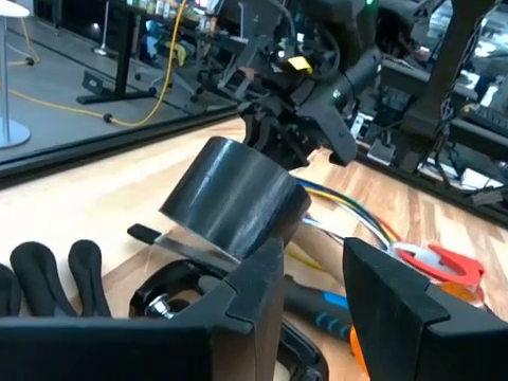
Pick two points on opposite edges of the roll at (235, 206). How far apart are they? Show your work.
True size ≈ 7.8 cm
Endpoints: (211, 243), (269, 158)
Size in pixels = sqrt((269 - 211)^2 + (243 - 158)^2) = 103 px
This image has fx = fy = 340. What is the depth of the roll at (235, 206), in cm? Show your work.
Distance = focal length * true size / size in pixels = 340 * 7.8 / 103 = 25.7 cm
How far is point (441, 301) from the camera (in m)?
0.064
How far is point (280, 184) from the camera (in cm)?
26.8
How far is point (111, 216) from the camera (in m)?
0.336
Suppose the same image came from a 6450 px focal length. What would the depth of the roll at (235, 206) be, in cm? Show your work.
Distance = focal length * true size / size in pixels = 6450 * 7.8 / 103 = 488.4 cm
